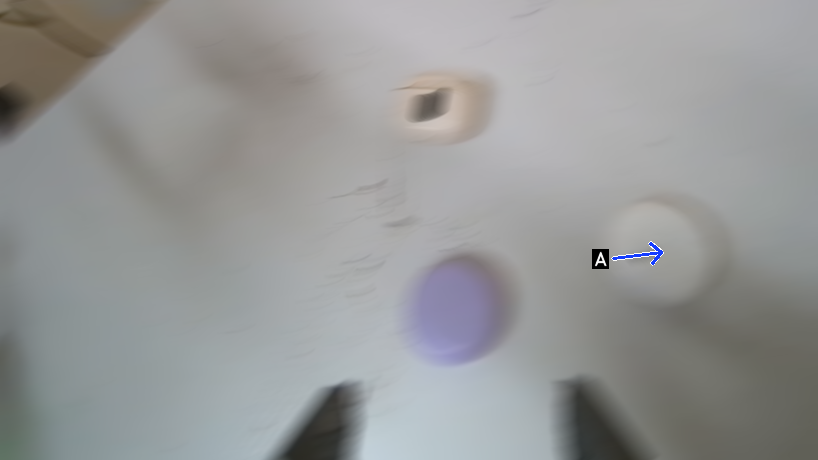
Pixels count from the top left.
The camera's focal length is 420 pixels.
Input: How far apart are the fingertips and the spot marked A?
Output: 156 mm.
